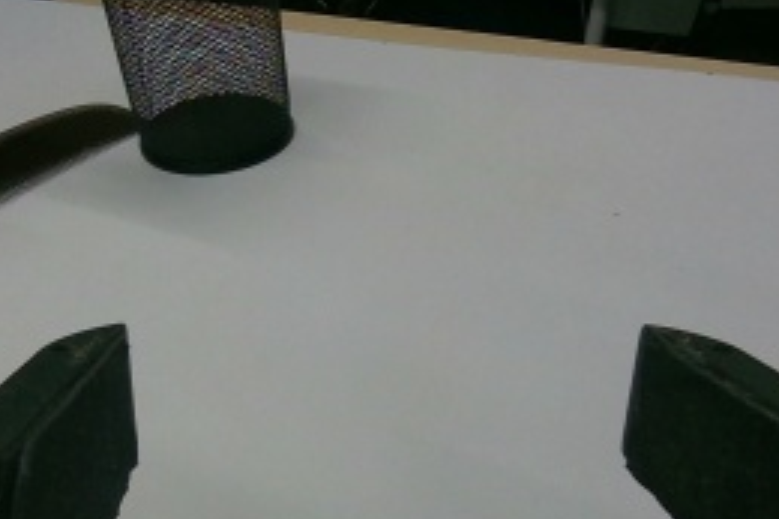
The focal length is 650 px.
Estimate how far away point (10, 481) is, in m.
0.06
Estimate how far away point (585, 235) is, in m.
0.27
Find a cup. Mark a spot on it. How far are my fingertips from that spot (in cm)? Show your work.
Where the fingertips would meet: at (376, 357), depth ≈ 11.2 cm
Cup: at (193, 10), depth ≈ 27.3 cm
Forward = object depth - fingertip depth = 27.3 - 11.2 = 16.1 cm
Right of the fingertips ≈ -6.4 cm
Down from the fingertips ≈ -13.6 cm
Straight-line distance = √(forward² + right² + down²) = √(16.1² + (-6.4)² + (-13.6)²) = 22.0 cm
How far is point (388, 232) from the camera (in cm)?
27.7
